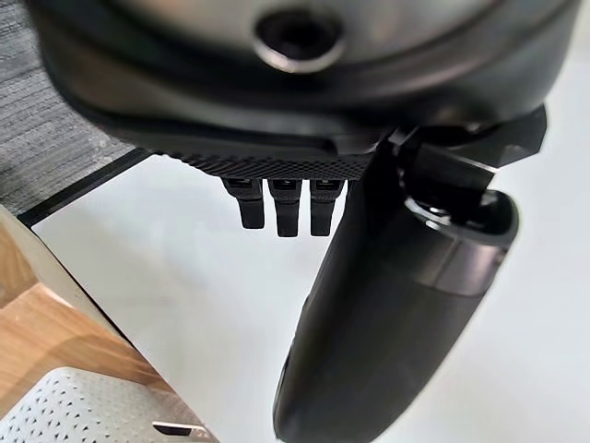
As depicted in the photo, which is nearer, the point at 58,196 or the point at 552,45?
the point at 552,45

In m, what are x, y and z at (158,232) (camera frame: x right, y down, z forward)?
(-0.240, 0.000, 0.447)

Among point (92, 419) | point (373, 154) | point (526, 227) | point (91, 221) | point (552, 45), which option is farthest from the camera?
point (91, 221)

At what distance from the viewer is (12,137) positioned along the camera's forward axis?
0.530 m

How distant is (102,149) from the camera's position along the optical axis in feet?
2.117

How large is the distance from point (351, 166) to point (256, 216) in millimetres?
104

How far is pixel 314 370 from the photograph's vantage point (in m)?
0.067

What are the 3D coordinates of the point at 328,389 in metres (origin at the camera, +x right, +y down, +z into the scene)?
(0.005, 0.037, 0.067)

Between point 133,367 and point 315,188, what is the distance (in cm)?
30.2

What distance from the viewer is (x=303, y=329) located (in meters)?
0.071

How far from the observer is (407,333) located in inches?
2.21

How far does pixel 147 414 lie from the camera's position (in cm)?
25.8

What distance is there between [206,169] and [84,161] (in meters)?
0.732

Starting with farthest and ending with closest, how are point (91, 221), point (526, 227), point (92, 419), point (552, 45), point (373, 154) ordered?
point (91, 221)
point (526, 227)
point (92, 419)
point (373, 154)
point (552, 45)

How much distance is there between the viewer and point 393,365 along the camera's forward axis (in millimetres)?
60

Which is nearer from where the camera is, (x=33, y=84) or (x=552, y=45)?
(x=552, y=45)

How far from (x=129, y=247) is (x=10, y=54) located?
433 mm

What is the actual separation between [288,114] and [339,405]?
0.220 feet

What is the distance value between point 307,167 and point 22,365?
14.09 inches

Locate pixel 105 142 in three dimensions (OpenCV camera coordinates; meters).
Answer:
(-0.466, -0.206, 0.642)

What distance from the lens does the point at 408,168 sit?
2.28 inches

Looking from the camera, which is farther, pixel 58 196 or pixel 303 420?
pixel 58 196

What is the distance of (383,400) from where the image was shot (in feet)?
0.216
